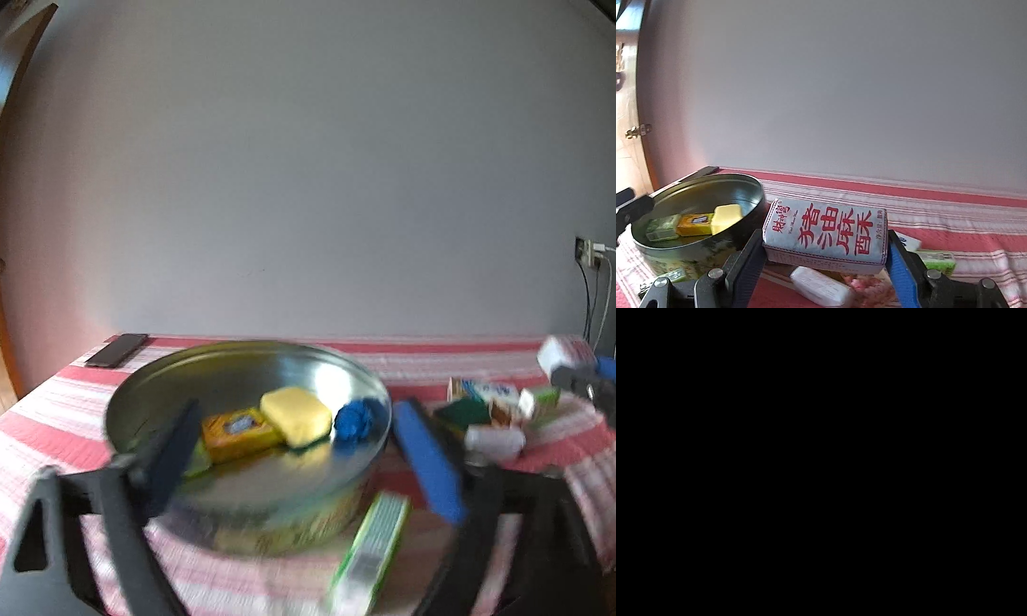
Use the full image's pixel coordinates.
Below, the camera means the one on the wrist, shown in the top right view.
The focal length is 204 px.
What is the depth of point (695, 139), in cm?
70.5
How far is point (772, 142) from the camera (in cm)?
59.3
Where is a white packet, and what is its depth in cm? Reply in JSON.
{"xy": [825, 236], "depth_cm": 9.9}
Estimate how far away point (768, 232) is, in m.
0.101
